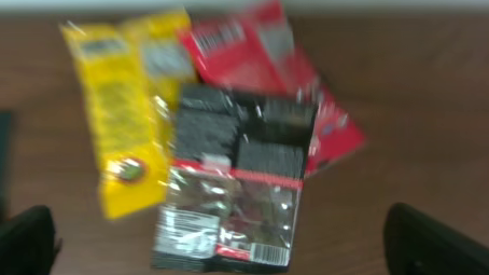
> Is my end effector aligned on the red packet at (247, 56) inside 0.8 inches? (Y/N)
N.
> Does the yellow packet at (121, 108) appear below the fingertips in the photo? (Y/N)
N.
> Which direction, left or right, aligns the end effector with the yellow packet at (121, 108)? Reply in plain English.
Left, as far as I can tell.
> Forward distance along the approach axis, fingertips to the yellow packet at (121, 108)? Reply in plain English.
The yellow packet at (121, 108): 7.9 inches.
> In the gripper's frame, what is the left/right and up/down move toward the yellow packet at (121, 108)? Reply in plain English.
Move the gripper 3.2 inches left and 2.3 inches down.
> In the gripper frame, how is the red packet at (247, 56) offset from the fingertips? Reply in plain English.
Using the gripper's own axes, the move from the fingertips to the red packet at (247, 56) is 1.1 inches right, 0.9 inches down and 9.3 inches forward.
